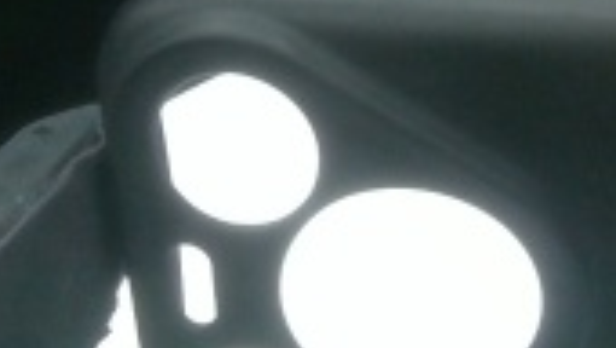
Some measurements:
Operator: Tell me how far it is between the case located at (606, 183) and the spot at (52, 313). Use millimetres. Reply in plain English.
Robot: The distance separating the case located at (606, 183) and the spot at (52, 313) is roughly 57 mm.
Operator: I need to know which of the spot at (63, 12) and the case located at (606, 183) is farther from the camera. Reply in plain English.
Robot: Comparing the spot at (63, 12) with the case located at (606, 183), the object at greater depth is the spot at (63, 12).
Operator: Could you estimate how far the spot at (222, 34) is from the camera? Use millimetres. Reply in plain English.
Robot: The spot at (222, 34) appears at a camera distance of 79 mm.
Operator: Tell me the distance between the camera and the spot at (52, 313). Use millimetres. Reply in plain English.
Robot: The camera is separated from the spot at (52, 313) by 82 mm.
